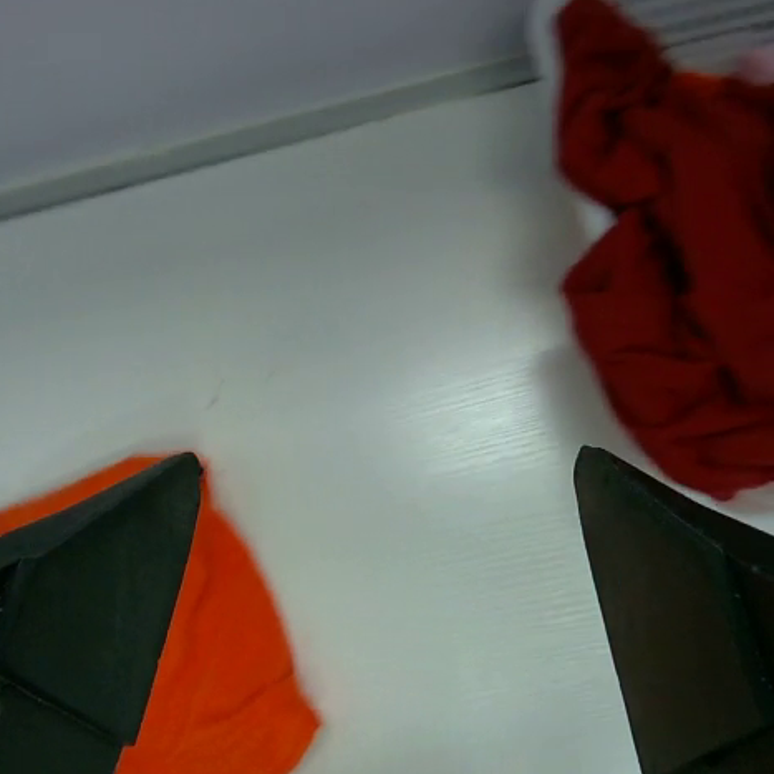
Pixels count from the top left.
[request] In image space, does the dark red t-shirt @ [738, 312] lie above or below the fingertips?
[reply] Above.
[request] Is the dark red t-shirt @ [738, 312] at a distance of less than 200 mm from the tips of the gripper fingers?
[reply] No.
